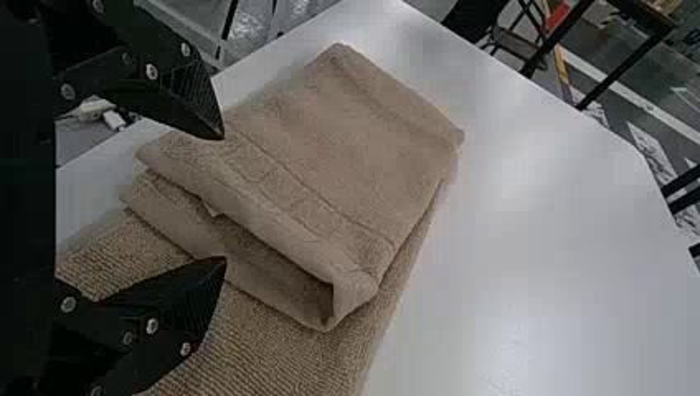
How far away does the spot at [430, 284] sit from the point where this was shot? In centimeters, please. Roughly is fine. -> approximately 27 cm
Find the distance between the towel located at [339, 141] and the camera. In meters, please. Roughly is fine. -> approximately 0.31 m
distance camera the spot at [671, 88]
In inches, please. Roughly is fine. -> approximately 223 in
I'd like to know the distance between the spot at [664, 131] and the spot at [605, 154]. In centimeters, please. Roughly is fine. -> approximately 474 cm
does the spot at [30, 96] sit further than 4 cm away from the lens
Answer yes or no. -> yes
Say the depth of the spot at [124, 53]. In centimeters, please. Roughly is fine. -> approximately 12 cm
